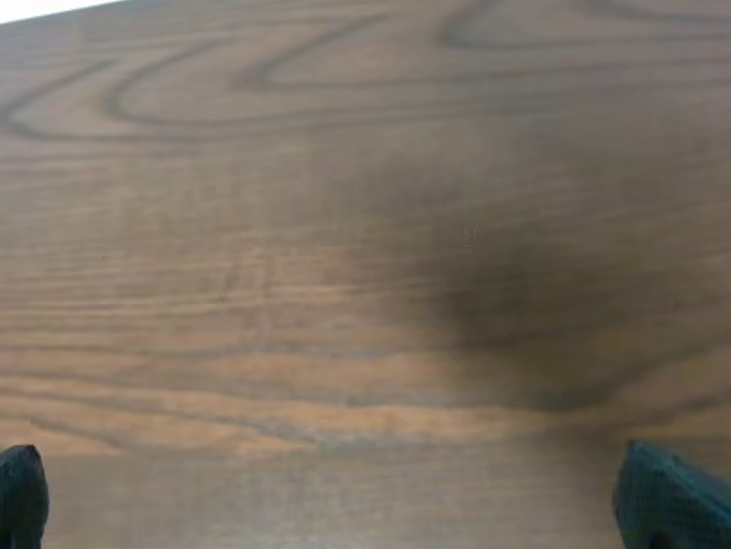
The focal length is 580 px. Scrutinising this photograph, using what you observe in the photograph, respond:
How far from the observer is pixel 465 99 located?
35.8cm

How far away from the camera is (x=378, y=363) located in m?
0.299

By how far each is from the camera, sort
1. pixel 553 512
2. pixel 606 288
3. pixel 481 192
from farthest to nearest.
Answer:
pixel 481 192, pixel 606 288, pixel 553 512

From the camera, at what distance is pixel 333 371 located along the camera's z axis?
0.301 m

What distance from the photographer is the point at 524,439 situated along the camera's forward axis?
0.906ft

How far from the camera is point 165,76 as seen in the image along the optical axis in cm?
40.2

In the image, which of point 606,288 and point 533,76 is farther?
point 533,76

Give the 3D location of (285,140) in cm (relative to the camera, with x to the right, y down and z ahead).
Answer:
(-5.1, -8.5, 36.5)

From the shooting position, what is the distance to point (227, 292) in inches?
12.88

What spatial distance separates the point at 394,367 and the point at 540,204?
12.0cm

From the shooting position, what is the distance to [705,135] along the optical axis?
0.327 m

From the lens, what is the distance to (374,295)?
0.315m

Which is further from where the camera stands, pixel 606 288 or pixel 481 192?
pixel 481 192

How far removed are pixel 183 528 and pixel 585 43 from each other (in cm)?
35.6

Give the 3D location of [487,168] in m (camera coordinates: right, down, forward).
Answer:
(0.069, -0.060, 0.336)

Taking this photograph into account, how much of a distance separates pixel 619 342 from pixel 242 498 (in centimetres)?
19.9

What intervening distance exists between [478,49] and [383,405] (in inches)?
9.09

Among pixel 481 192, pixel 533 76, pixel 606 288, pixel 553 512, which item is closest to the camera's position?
pixel 553 512

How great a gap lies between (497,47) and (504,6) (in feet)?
0.114

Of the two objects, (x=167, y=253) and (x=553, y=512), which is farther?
(x=167, y=253)

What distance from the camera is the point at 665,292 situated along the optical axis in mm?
295

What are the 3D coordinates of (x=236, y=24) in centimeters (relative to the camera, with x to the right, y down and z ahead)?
(-9.3, -18.0, 41.1)

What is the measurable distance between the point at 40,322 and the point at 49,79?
0.198m
